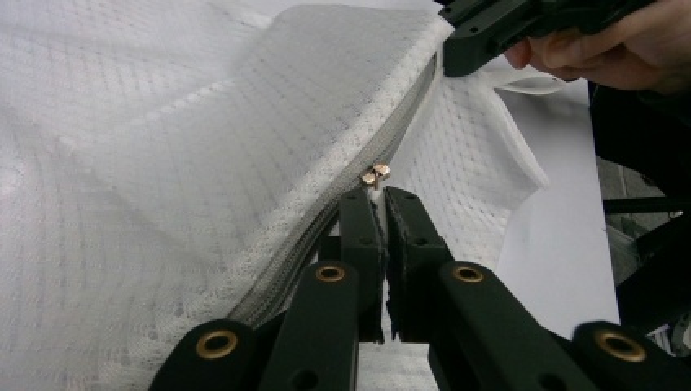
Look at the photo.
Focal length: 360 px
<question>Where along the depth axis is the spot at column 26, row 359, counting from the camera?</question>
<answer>The depth is 8.7 centimetres.</answer>
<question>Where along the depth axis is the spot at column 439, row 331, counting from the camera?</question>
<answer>The depth is 7.0 centimetres.</answer>
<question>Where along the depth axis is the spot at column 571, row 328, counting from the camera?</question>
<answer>The depth is 16.5 centimetres.</answer>
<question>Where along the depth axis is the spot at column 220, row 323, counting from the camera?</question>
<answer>The depth is 6.1 centimetres.</answer>
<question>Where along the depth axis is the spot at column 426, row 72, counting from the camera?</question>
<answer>The depth is 16.1 centimetres.</answer>
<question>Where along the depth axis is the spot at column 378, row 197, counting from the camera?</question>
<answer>The depth is 11.0 centimetres.</answer>
